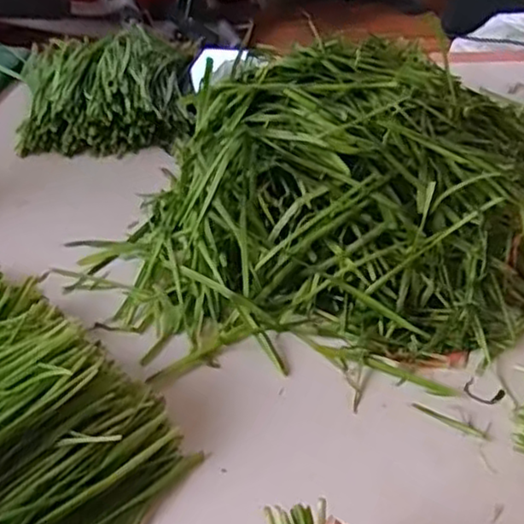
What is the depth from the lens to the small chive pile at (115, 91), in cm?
79.5
